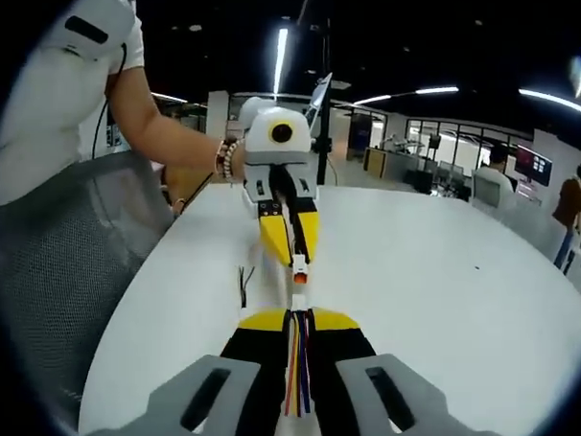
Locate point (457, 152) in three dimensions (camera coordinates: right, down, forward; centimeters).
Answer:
(492.7, -196.7, 425.2)

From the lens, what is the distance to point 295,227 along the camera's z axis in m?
0.187

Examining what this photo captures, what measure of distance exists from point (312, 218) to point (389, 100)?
6811mm

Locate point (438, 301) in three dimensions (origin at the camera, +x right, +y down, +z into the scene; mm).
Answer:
(204, 115, 207)

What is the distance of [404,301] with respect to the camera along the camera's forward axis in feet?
0.705

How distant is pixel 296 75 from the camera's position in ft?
14.537

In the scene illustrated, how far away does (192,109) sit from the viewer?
508.4 centimetres

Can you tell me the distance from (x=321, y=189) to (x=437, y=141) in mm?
4855

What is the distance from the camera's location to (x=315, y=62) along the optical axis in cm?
361.7

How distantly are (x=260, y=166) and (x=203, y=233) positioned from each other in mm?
184

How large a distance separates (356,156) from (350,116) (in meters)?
1.242

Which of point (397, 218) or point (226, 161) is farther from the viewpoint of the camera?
point (397, 218)

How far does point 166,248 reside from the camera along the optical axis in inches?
11.19

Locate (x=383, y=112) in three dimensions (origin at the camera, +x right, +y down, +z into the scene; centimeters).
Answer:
(292.3, -334.8, 529.2)

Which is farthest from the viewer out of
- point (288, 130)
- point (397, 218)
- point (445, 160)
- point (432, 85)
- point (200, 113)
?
point (200, 113)

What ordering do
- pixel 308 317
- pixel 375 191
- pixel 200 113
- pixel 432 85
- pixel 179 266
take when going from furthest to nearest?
pixel 200 113 → pixel 432 85 → pixel 375 191 → pixel 179 266 → pixel 308 317

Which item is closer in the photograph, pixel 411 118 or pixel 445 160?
pixel 445 160

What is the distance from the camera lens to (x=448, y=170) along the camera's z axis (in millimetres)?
4203

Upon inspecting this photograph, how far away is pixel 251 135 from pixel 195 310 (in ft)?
0.665

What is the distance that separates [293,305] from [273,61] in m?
5.133

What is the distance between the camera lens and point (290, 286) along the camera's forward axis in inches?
9.45

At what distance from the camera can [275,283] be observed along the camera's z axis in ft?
0.799

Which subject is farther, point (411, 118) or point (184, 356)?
point (411, 118)
